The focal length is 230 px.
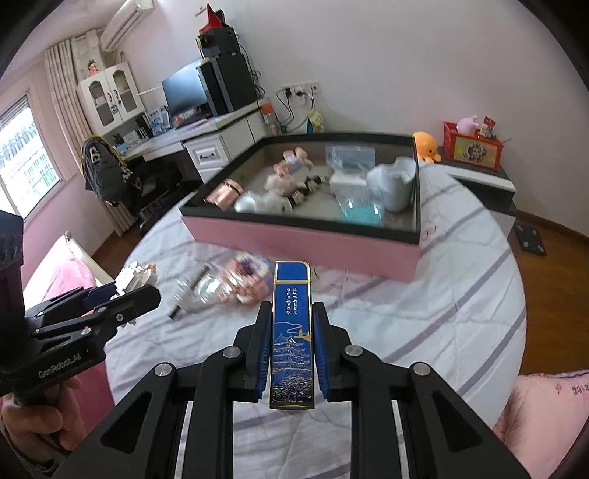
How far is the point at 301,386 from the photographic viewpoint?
8.7 cm

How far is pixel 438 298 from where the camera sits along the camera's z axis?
167 millimetres

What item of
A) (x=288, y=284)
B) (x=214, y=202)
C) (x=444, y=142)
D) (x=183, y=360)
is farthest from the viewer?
(x=444, y=142)

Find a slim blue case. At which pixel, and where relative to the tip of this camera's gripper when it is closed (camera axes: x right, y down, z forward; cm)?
(292, 332), offset (0.0, 0.1, -2.7)

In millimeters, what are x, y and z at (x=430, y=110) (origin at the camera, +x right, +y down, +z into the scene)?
(789, -796, 907)

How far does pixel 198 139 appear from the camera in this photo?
1067mm

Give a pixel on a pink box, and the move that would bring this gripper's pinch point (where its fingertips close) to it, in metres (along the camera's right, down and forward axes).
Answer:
[306, 243], offset (0.013, -0.045, 0.082)

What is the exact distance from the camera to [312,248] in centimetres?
21.2

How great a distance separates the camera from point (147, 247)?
1.077 ft

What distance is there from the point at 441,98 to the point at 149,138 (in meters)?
2.53

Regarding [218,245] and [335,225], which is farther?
[218,245]

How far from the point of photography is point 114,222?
1883mm

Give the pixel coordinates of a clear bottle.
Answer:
[201, 291]

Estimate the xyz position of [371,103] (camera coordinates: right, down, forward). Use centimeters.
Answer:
(47.0, -86.3, 104.7)

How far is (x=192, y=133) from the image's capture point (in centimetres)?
105.5

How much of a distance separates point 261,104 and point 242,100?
15.3 centimetres

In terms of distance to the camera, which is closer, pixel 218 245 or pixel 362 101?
pixel 218 245

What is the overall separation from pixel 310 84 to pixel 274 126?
0.37 meters

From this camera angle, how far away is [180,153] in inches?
76.57

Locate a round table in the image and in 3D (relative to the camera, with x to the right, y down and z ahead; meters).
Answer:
(460,302), at (0.151, 0.044, 0.157)

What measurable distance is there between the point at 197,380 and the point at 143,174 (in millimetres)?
1994
